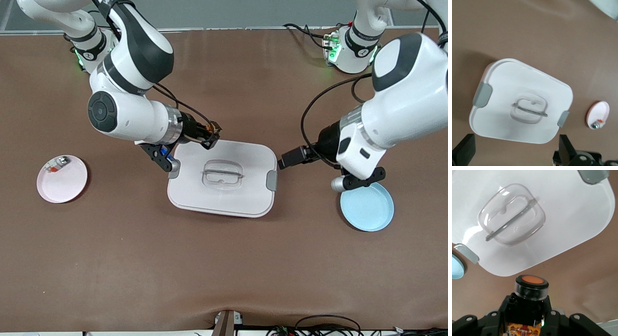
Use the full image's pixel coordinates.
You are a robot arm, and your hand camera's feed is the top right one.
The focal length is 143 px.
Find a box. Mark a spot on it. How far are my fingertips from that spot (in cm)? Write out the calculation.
Where the fingertips would meet: pixel (516, 142), depth ≈ 16.4 cm
Box: pixel (506, 119), depth ≈ 42.2 cm
Forward = object depth - fingertip depth = 42.2 - 16.4 = 25.8 cm
Right of the fingertips ≈ -4.6 cm
Down from the fingertips ≈ 3.1 cm
Distance = sqrt(forward^2 + right^2 + down^2) = sqrt(25.8^2 + (-4.6)^2 + 3.1^2) = 26.4 cm
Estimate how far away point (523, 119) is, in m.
0.452
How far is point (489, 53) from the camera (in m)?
0.492
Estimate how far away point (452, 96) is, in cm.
47.9
